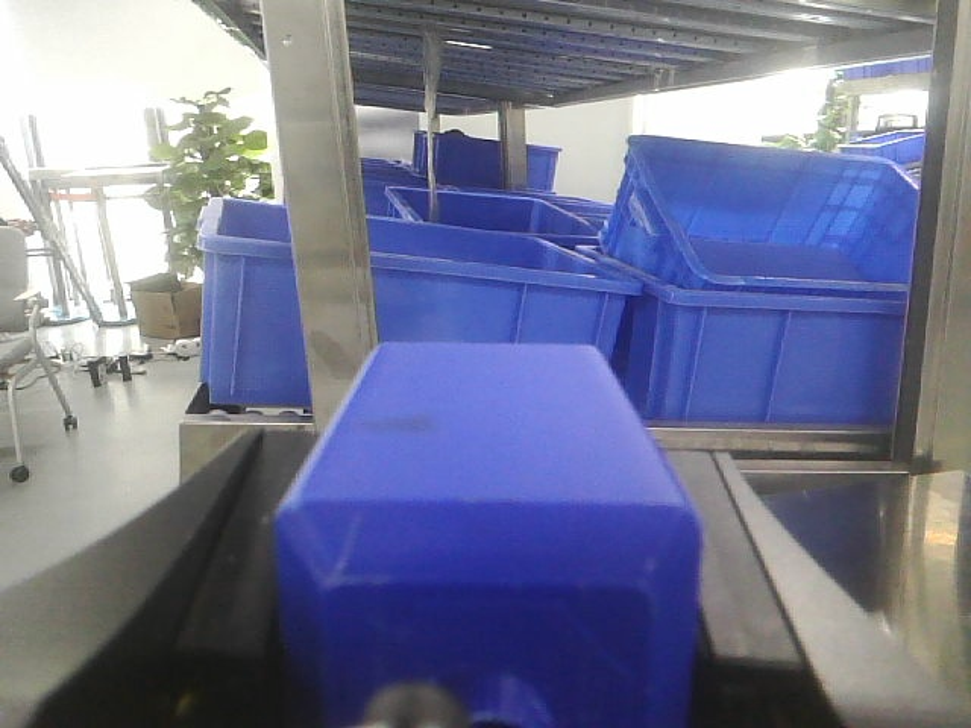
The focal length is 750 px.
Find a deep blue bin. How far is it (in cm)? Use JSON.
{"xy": [703, 355], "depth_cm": 82.2}
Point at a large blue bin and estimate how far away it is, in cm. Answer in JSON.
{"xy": [449, 284], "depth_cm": 78.8}
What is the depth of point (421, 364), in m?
0.103
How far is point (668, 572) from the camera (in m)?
0.069
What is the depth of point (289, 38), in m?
0.591
